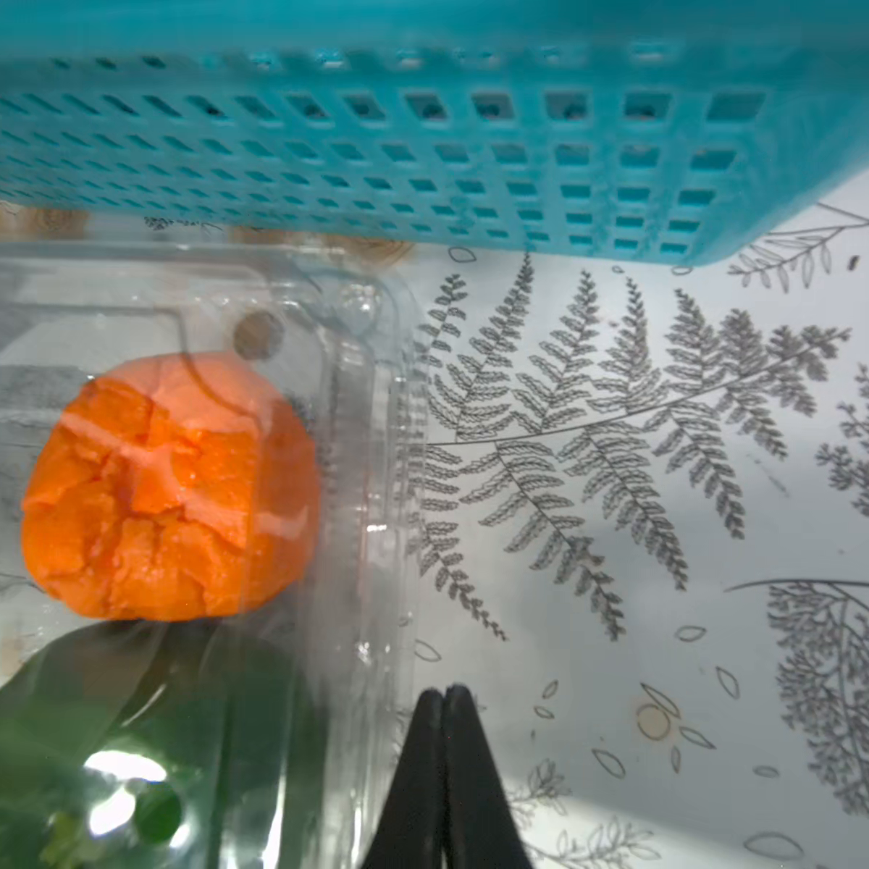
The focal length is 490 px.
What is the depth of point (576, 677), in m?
0.124
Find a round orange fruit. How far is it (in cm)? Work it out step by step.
Location: (172, 493)
Edge pixels: (170, 355), (170, 620)
Size in pixels = 620 - 355 = 265 px
True size: about 5.9 cm
Depth = focal length * true size / size in pixels = 490 * 5.9 / 265 = 10.9 cm
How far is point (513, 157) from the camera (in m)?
0.086
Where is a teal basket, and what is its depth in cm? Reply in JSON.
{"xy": [626, 131], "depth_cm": 7.4}
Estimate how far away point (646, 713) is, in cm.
11.9
